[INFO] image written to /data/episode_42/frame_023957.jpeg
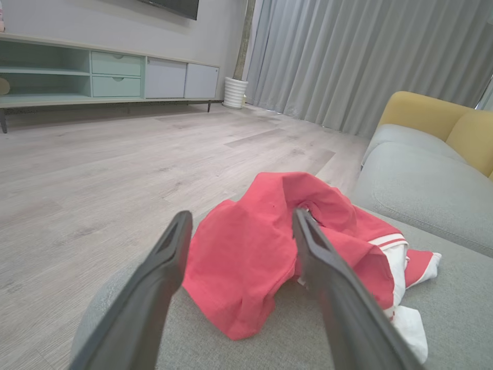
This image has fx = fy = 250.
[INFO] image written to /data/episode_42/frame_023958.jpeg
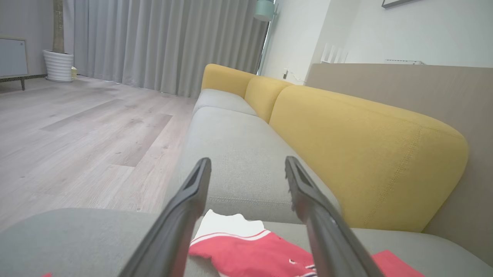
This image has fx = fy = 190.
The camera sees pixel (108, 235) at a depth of one foot.
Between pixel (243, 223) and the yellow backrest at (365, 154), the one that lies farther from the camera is the yellow backrest at (365, 154).
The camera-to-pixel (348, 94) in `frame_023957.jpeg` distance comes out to twelve feet.
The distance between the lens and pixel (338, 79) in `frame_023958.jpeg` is four feet.
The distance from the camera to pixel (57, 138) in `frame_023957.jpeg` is five feet.
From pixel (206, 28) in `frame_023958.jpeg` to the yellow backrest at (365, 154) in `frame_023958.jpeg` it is eleven feet.
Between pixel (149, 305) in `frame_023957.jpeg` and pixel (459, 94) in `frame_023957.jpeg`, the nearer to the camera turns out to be pixel (149, 305) in `frame_023957.jpeg`.
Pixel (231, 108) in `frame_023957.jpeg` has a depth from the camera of eleven feet.
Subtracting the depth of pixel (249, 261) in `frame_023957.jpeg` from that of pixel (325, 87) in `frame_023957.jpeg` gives eleven feet.
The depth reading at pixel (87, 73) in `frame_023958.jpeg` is ten feet.
